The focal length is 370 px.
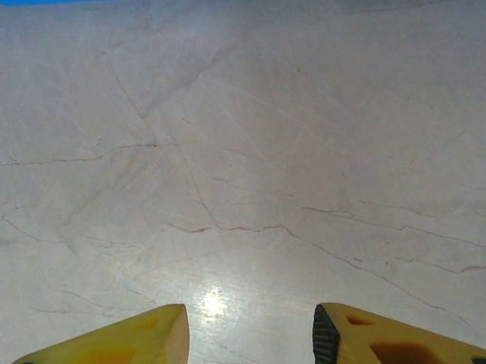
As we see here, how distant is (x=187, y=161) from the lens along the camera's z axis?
20.4 cm

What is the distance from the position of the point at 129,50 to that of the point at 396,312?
199mm

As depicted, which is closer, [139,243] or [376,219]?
[376,219]

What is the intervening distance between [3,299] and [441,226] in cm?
27.8

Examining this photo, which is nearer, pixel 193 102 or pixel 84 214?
pixel 193 102

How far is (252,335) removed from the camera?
212 mm

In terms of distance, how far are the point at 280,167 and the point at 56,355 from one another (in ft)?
0.467

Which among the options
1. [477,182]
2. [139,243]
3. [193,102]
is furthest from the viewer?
[139,243]

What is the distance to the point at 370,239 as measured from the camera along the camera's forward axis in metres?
0.187

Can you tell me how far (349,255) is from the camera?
191 mm

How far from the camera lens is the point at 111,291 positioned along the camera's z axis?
0.758 ft

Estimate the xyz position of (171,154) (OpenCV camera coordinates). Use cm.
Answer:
(-4.0, -1.5, 20.6)

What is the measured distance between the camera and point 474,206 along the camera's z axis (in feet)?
0.566

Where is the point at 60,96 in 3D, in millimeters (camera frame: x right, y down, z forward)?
(-107, -50, 217)

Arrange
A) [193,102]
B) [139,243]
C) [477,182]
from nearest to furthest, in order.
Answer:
[477,182] → [193,102] → [139,243]

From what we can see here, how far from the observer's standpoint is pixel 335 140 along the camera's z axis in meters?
0.183

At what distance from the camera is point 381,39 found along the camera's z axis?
171 mm

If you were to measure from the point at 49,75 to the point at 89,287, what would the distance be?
0.132m

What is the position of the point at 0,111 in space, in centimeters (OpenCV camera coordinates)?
(-15.0, -4.4, 22.9)

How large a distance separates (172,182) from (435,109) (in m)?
0.139

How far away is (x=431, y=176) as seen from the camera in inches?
6.90

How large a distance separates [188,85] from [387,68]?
10.0 centimetres

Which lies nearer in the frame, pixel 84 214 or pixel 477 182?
pixel 477 182
